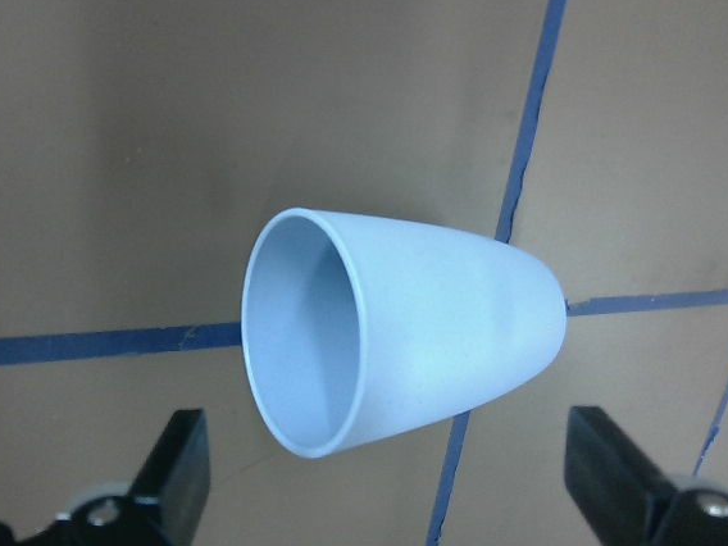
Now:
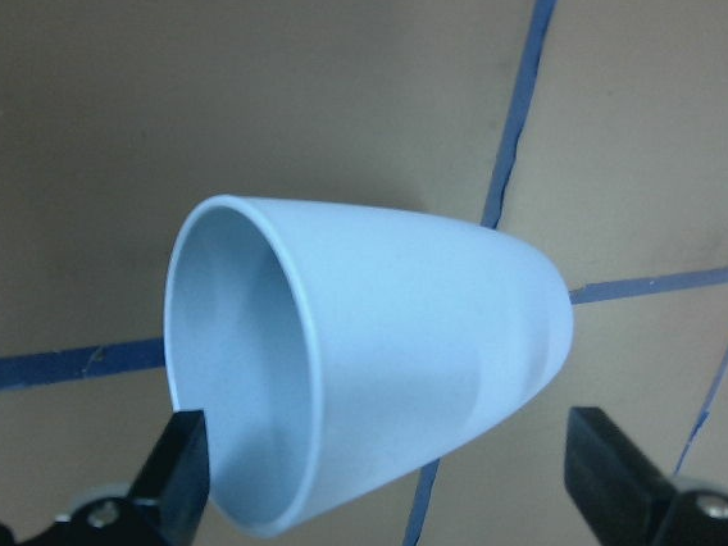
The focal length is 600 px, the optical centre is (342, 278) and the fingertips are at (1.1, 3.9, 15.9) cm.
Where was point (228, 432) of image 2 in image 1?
[291, 392]
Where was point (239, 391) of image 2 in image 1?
[297, 366]
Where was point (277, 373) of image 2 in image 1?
[328, 351]
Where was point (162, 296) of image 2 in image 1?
[241, 288]
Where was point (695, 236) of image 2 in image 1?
[693, 259]
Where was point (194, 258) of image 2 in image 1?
[268, 257]
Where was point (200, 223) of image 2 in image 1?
[276, 229]
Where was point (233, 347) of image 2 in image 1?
[295, 329]
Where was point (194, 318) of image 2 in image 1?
[266, 305]
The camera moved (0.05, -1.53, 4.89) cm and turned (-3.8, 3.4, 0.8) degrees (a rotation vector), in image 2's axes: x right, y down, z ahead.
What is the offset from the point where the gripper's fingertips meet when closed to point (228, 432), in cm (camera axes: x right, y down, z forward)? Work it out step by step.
Match in image 1: (291, 392)
Lens distortion: small
Without the rotation = (291, 392) rotated by (3.8, -3.4, -0.8) degrees = (257, 353)
Parallax in y = 353 - 432 = -79 px
Pixels from centre = 353 - 278 = 75 px
Depth = (focal length * move down - pixels from centre * move ahead) / parallax = (600 * (-1.53) - 75 * 4.89) / (-79) = (-918 - 366.75) / (-79) = -1284.75 / (-79) = 16.3 cm
Right of the camera = (x - centre x) * depth / focal length = (228 - 342) * 16.3 / 600 = -3.1 cm
Down from the camera = (y - centre y) * depth / focal length = (432 - 278) * 16.3 / 600 = 4.2 cm
From the fingertips = (right, down, depth) - fingertips = (-3.1, 4.2, 16.3) - (1.1, 3.9, 15.9) = (-4.2, 0.3, 0.4) cm
Between the fingers? maybe
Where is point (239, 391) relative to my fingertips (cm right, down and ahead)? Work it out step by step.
Match in image 1: (297, 366)
Lens distortion: small
Without the rotation = (297, 366) rotated by (3.8, -3.4, -0.8) degrees = (262, 327)
Parallax in y = 327 - 391 = -64 px
Pixels from centre = 327 - 278 = 49 px
Depth = (focal length * move down - pixels from centre * move ahead) / parallax = (600 * (-1.53) - 49 * 4.89) / (-64) = (-918 - 239.61) / (-64) = -1157.61 / (-64) = 18.1 cm
Right of the camera = (x - centre x) * depth / focal length = (239 - 342) * 18.1 / 600 = -3.1 cm
Down from the camera = (y - centre y) * depth / focal length = (391 - 278) * 18.1 / 600 = 3.4 cm
From the fingertips = (right, down, depth) - fingertips = (-3.1, 3.4, 18.1) - (1.1, 3.9, 15.9) = (-4.2, -0.5, 2.2) cm
Between the fingers? no
